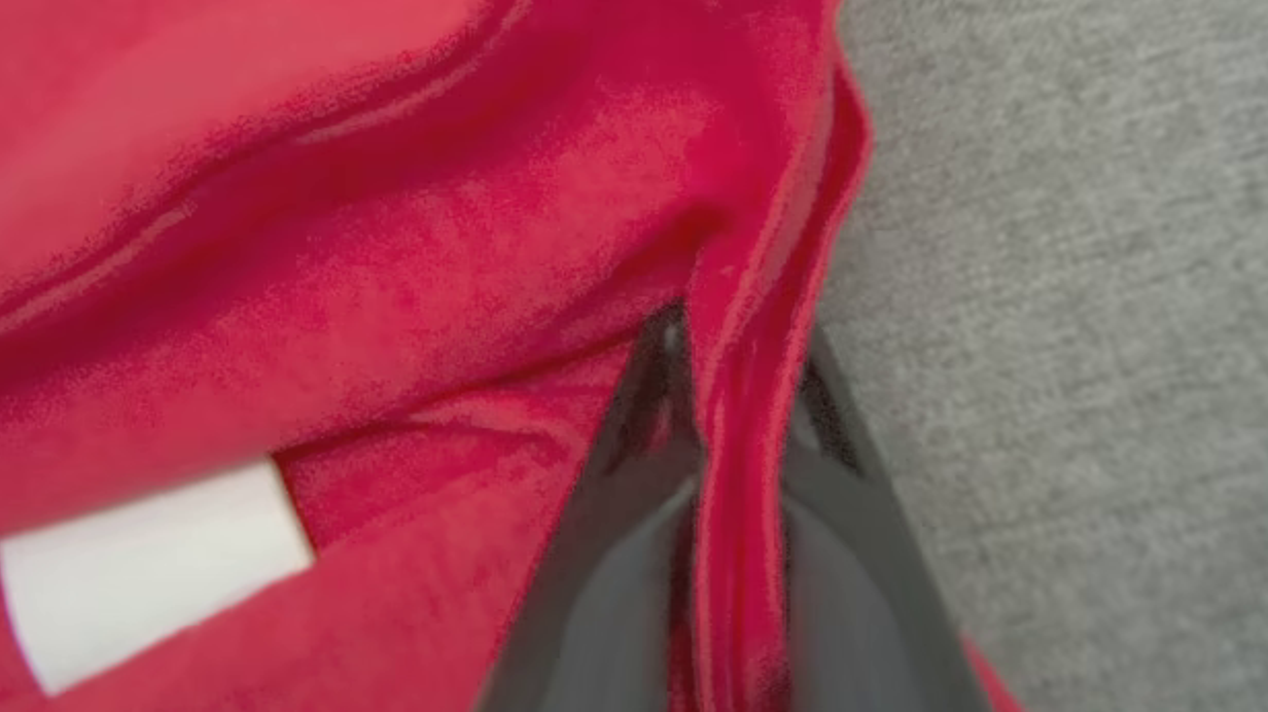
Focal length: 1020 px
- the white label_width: 1.3cm
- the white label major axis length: 2.9cm
